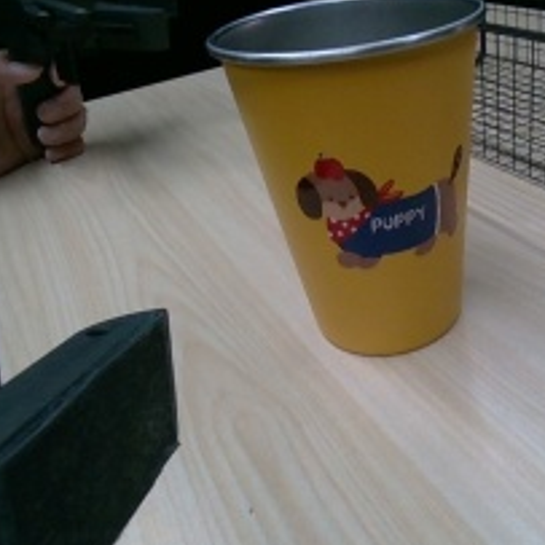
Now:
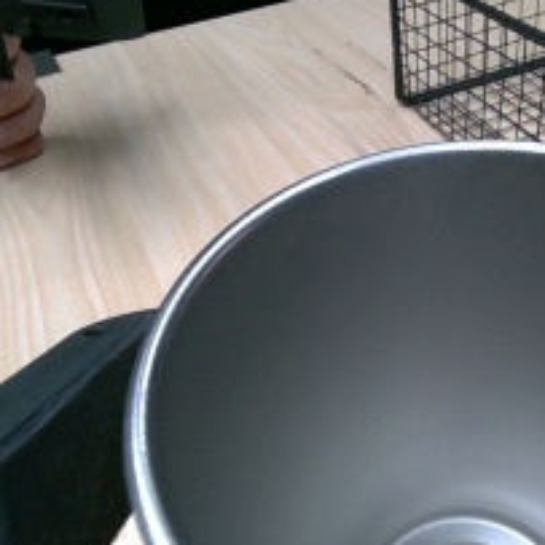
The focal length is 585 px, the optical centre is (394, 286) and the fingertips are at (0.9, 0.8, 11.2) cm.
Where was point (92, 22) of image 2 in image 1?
[136, 37]
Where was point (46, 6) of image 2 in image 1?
[108, 26]
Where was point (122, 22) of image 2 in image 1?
[154, 37]
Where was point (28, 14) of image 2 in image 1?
[96, 31]
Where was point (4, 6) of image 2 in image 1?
[81, 26]
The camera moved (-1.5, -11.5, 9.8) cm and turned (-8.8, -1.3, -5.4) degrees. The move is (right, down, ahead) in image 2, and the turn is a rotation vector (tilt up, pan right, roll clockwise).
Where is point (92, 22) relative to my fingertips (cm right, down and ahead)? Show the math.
Match in image 1: (136, 37)
Lens distortion: small
With the camera's turn undone = (136, 37) rotated by (8.8, 1.3, 5.4) degrees = (161, -100)
Parallax in y = -100 − 22 = -122 px
Pixels from centre = -100 − 286 = -386 px
Depth = (focal length × move down − pixels from centre × move ahead) ÷ parallax = (585 × (-11.5) − (-386) × 9.8) ÷ (-122) = (-6727.5 − (-3782.8)) ÷ (-122) = -2944.7 ÷ (-122) = 24.1 cm
Right of the camera ≈ -12.6 cm
Down from the camera ≈ -11.0 cm
From the fingertips = (right, down, depth) − fingertips = (-12.6, -11.0, 24.1) − (0.9, 0.8, 11.2) = (-13.5, -11.8, 12.9) cm
Between the fingers? no
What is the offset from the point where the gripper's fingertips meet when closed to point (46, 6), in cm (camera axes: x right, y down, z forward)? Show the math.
Match in image 1: (108, 26)
Lens distortion: small
With the camera's turn undone = (108, 26) rotated by (8.8, 1.3, 5.4) degrees = (132, -115)
Parallax in y = -115 − 6 = -121 px
Pixels from centre = -115 − 286 = -401 px
Depth = (focal length × move down − pixels from centre × move ahead) ÷ parallax = (585 × (-11.5) − (-401) × 9.8) ÷ (-121) = (-6727.5 − (-3929.8)) ÷ (-121) = -2797.7 ÷ (-121) = 23.1 cm
Right of the camera ≈ -13.9 cm
Down from the camera ≈ -11.2 cm
From the fingertips = (right, down, depth) − fingertips = (-13.9, -11.2, 23.1) − (0.9, 0.8, 11.2) = (-14.8, -12.0, 11.9) cm
Between the fingers? no
